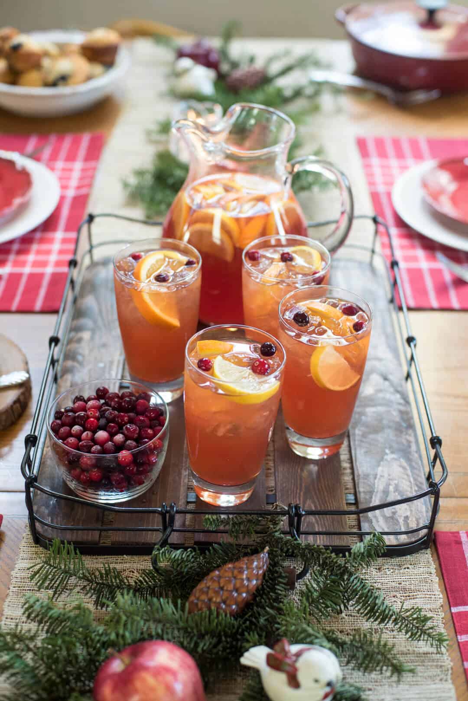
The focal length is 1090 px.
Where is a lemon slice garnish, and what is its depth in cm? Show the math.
Pixel: (243, 383)
Endpoints: (212, 368), (272, 395)
Size in pixels = √((272 - 212)² + (395 - 368)²) = 66 px
True size ≈ 5.5 cm
Distance from the camera = focal length × true size / size in pixels = 1090 × 5.5 / 66 = 90.8 cm
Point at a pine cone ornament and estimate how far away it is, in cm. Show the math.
Pixel: (230, 585)
Endpoints: (189, 612), (267, 562)
Size in pixels = √((267 - 189)² + (612 - 562)²) = 93 px
True size ≈ 7.2 cm
Distance from the camera = focal length × true size / size in pixels = 1090 × 7.2 / 93 = 84.4 cm
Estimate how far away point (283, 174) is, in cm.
113.4
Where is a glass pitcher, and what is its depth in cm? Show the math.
Pixel: (243, 198)
Endpoints: (207, 322), (268, 107)
Size in pixels = √((268 - 207)² + (322 - 107)²) = 223 px
True size ≈ 23.0 cm
Distance from the camera = focal length × true size / size in pixels = 1090 × 23.0 / 223 = 112.4 cm
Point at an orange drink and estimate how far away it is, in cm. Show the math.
Pixel: (230, 408)
Endpoints: (220, 504), (237, 326)
Size in pixels = √((237 - 220)² + (504 - 326)²) = 179 px
True size ≈ 15.4 cm
Distance from the camera = focal length × true size / size in pixels = 1090 × 15.4 / 179 = 93.8 cm
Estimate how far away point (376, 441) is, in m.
1.03
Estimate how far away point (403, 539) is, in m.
0.94
